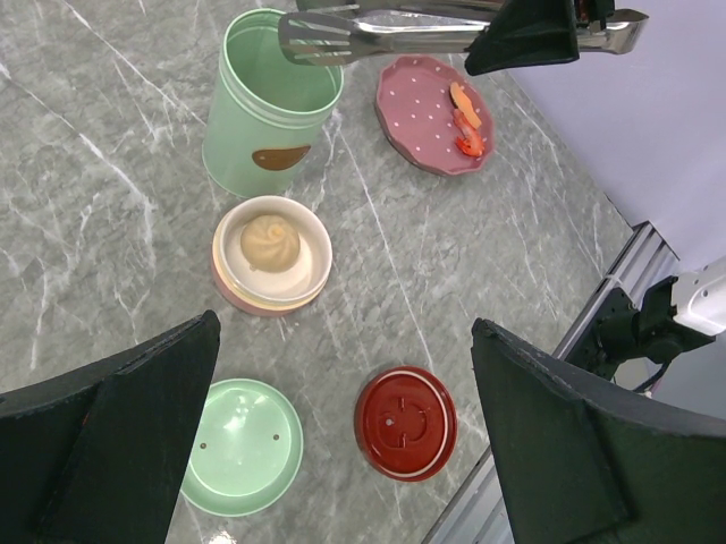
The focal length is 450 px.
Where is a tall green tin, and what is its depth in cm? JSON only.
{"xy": [270, 108], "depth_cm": 35.3}
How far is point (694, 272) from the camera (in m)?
0.500
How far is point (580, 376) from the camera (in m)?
0.094
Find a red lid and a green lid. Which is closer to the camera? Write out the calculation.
Red lid: pixel (407, 423), depth: about 47.8 cm
Green lid: pixel (241, 448), depth: about 39.9 cm
Comparison: 39.9 < 47.8
Closer: green lid
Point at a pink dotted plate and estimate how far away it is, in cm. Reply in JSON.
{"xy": [414, 108], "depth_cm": 62.8}
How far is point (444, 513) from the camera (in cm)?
47.3
